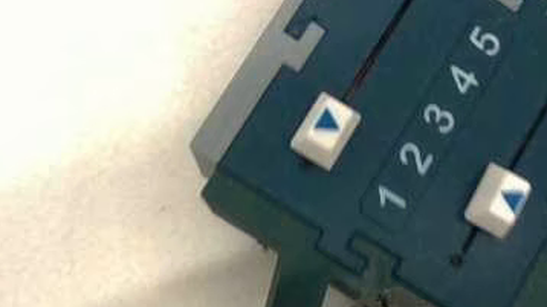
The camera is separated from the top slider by 18.9 cm.
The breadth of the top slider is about 1.4 cm.
